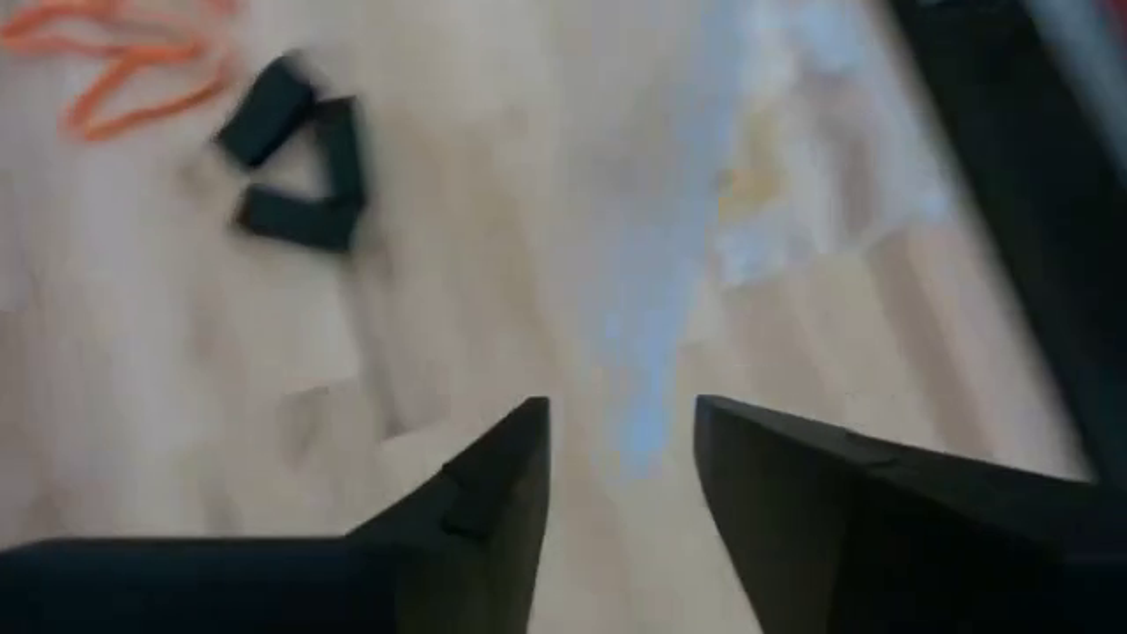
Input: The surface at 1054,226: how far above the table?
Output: Its height is 0.6 inches.
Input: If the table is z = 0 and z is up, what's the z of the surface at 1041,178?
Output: Its height is 0.7 inches.
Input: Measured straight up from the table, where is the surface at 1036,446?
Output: Its height is 0.0 inches.
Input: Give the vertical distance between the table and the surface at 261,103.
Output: It's 0.7 inches up.
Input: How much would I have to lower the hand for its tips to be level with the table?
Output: I'd estimate 6.2 inches.
